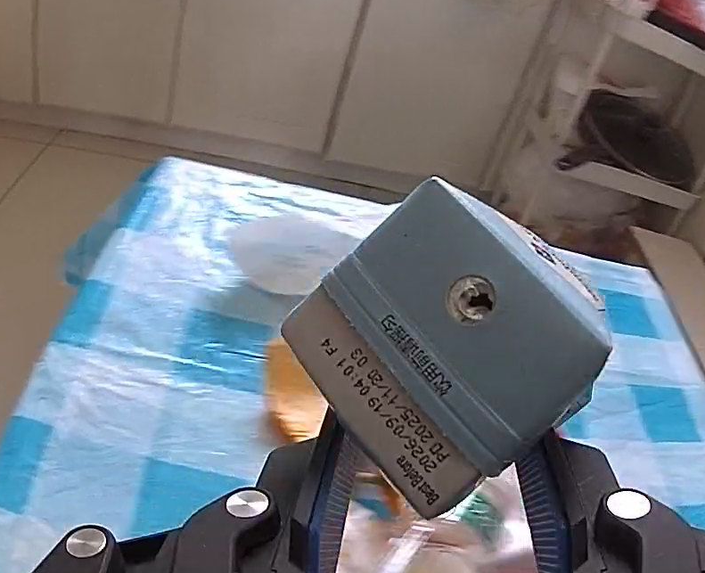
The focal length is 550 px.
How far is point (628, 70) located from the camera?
988 mm

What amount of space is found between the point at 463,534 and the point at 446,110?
1.033 metres

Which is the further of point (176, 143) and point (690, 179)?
point (176, 143)

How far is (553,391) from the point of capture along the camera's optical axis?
0.254 feet

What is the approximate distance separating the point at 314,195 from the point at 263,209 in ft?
0.166

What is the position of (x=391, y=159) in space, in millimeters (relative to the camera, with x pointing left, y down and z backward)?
(-84, -282, -1195)

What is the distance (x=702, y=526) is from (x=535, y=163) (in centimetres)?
82.3

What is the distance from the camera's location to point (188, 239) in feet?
1.298

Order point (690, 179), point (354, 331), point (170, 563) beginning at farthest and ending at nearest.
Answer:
point (690, 179) > point (354, 331) > point (170, 563)

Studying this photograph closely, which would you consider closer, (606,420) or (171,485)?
(171,485)

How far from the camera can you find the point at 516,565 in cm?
23.7

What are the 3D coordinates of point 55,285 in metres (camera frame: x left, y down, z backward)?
(0.524, 0.004, -0.864)

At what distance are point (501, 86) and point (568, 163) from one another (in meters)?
0.298

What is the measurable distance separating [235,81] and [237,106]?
0.058 meters

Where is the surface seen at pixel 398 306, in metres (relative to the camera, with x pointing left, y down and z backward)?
(-0.007, 0.003, -0.089)

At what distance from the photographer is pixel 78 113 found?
1138 mm

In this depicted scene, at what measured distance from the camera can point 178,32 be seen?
1014 mm

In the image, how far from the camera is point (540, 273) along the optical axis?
0.083m

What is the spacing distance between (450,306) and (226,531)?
0.049 m

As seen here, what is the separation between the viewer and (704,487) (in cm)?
32.0

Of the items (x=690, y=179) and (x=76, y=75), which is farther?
(x=76, y=75)

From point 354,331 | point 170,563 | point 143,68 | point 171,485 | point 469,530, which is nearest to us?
point 170,563

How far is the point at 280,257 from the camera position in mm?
399
